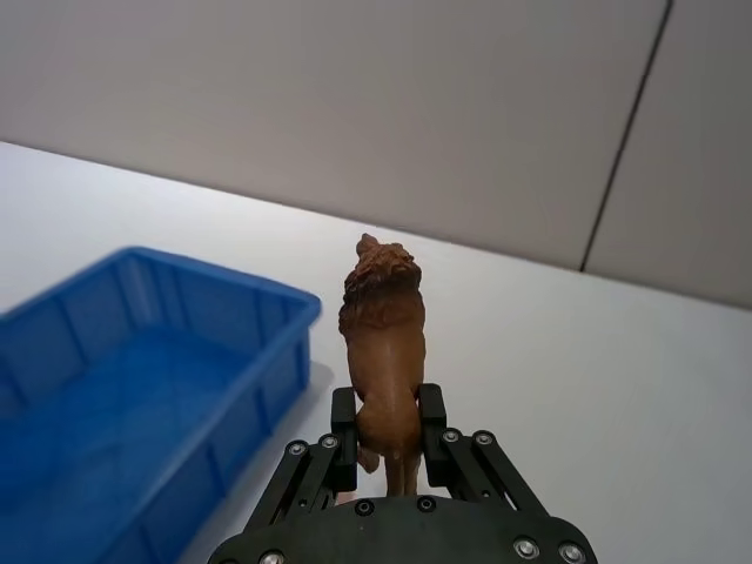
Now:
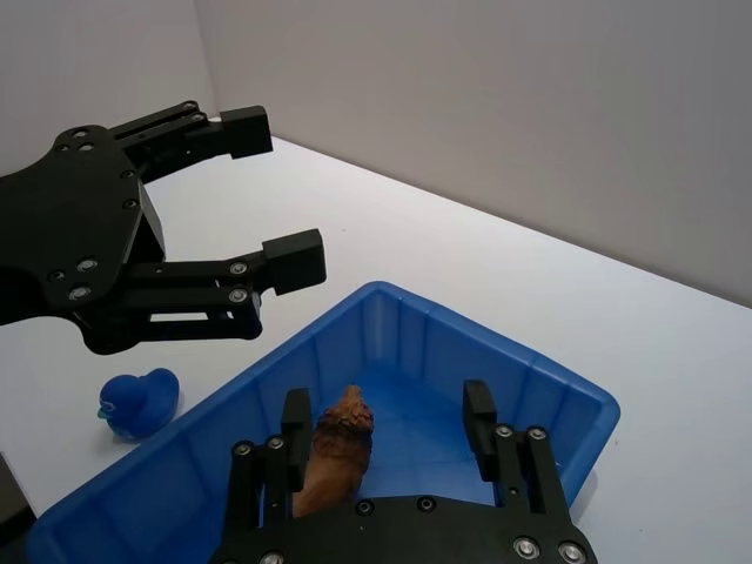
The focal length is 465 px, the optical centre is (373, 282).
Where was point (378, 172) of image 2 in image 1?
[165, 177]
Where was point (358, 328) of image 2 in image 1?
[117, 292]
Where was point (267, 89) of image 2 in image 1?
[36, 108]
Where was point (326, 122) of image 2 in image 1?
[105, 135]
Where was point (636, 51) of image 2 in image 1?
[340, 48]
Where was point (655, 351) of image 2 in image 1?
hidden
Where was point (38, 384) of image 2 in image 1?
out of view
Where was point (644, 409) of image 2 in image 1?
hidden
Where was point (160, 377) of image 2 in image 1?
out of view
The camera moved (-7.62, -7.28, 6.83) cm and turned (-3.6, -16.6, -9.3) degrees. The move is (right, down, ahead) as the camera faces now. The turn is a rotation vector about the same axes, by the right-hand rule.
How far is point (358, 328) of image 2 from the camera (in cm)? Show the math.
Same point in image 1: (117, 292)
Lens distortion: small
Without the rotation = (117, 292) rotated by (3.6, 16.6, 9.3) degrees = (275, 236)
Parallax in y = 236 - 328 = -92 px
Pixels from centre = 236 - 282 = -46 px
Depth = (focal length * move down - pixels from centre * move ahead) / parallax = (465 * (-7.28) - (-46) * 6.83) / (-92) = (-3385.2 - (-314.18)) / (-92) = -3071.02 / (-92) = 33.4 cm
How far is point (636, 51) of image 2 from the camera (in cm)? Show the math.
Same point in image 1: (340, 48)
Lens distortion: small
Without the rotation = (340, 48) rotated by (3.6, 16.6, 9.3) degrees = (521, 10)
Parallax in x = 521 - 636 = -115 px
Pixels from centre = 521 - 373 = 148 px
Depth = (focal length * move right - pixels from centre * move ahead) / parallax = (465 * (-7.62) - 148 * 6.83) / (-115) = (-3543.3 - 1010.84) / (-115) = -4554.14 / (-115) = 39.6 cm
